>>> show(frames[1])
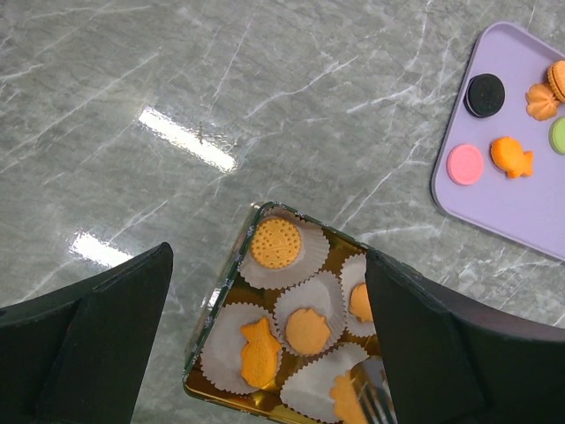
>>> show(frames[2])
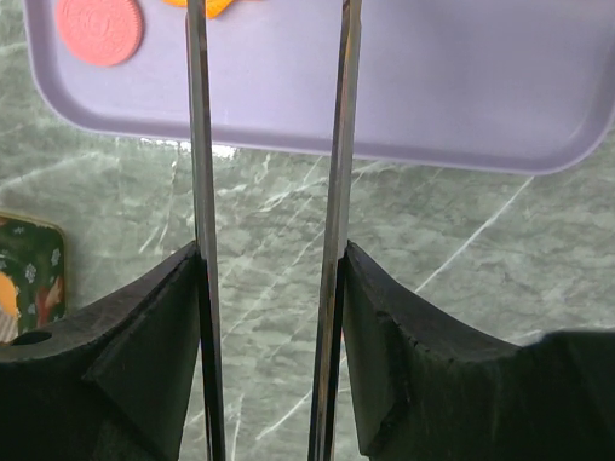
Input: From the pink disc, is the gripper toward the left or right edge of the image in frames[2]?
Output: right
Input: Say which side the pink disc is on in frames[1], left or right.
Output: right
